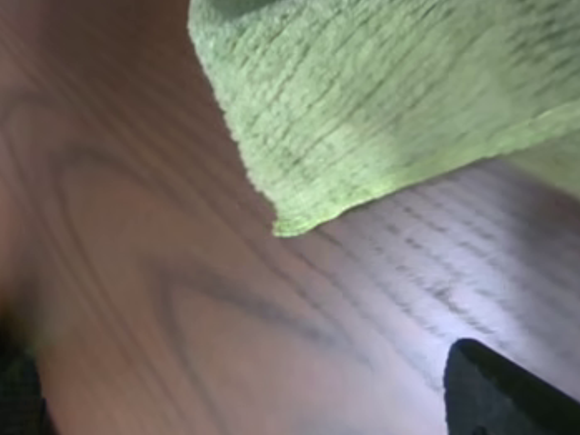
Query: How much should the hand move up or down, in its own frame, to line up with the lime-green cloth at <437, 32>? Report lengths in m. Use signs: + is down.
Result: -0.056
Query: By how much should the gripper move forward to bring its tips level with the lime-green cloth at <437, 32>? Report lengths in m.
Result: 0.034
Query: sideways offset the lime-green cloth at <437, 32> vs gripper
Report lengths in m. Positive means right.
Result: +0.039
